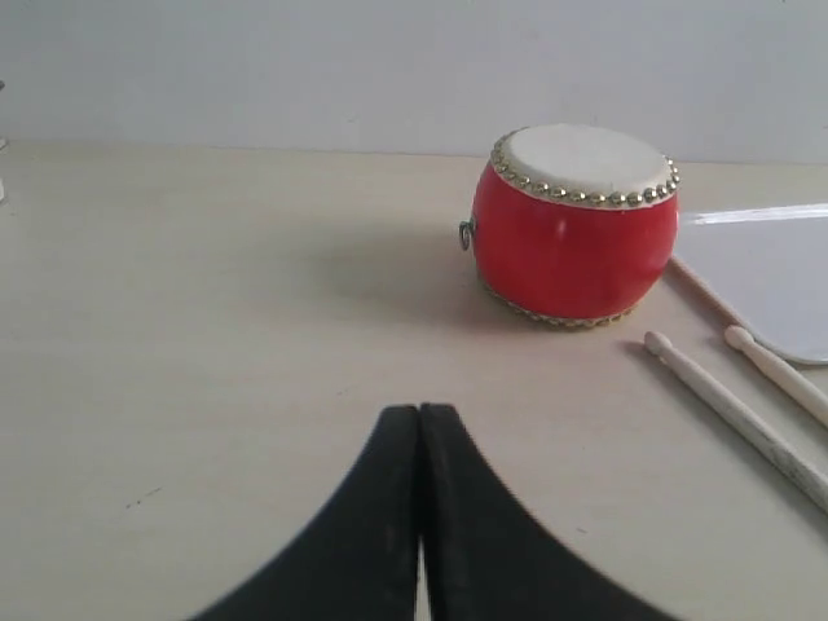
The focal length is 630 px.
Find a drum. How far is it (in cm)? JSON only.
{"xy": [576, 224], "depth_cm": 38.4}
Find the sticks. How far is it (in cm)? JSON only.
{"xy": [738, 414], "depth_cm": 37.3}
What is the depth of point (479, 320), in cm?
43.9
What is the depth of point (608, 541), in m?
0.303
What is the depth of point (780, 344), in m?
0.428
